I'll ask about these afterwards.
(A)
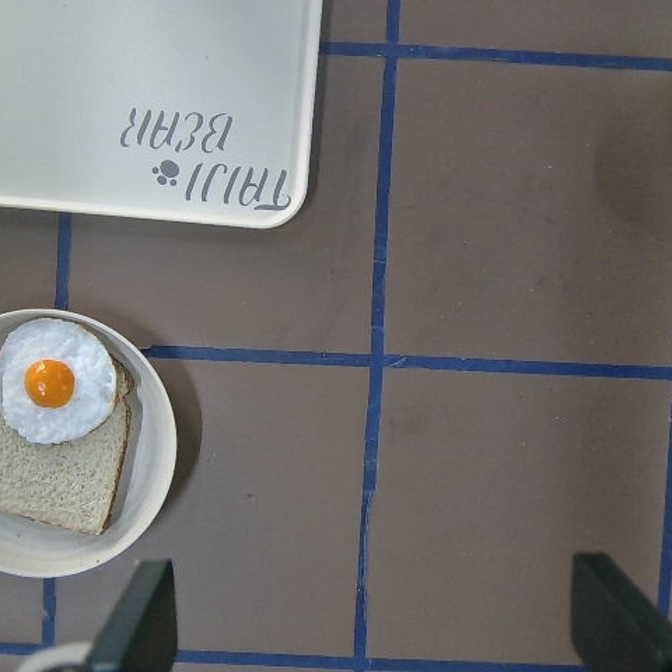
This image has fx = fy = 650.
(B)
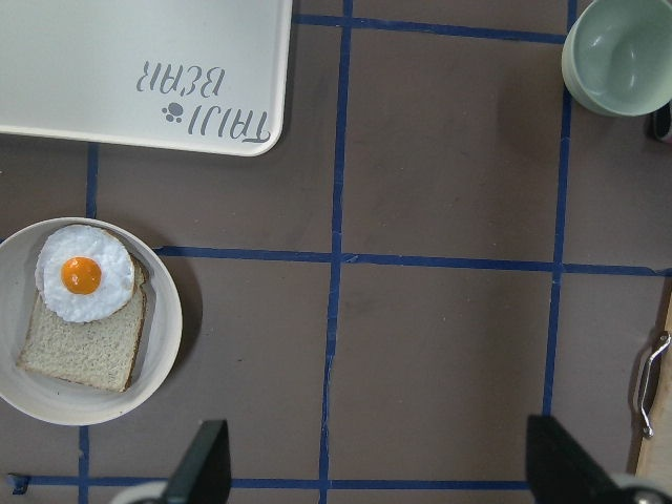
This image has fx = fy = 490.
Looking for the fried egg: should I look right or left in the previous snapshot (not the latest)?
Left.

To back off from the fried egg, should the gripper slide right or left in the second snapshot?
Right.

